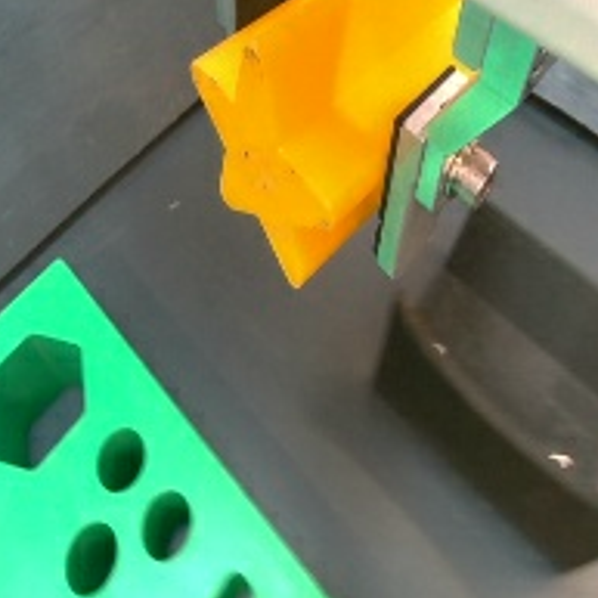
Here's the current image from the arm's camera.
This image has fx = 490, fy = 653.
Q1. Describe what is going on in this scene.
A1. A gripper finger with a metal bolt is beside a glossy orange piece with a ridged, star-like end, held above a dark grey surface. A board with several holes lies in the lower left, and a dark, curved-edged object is on the right.

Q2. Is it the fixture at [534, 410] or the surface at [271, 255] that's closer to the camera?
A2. the fixture at [534, 410]

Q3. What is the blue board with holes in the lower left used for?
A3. The board with holes in the lower left is green, not blue, and its holes look made for pieces to fit into.

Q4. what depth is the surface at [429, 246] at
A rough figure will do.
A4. ~326 millimetres

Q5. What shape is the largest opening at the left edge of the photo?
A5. It looks like a hexagon, partly cut off by the edge of the photo.

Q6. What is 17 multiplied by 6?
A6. 17 multiplied by 6 is 102.

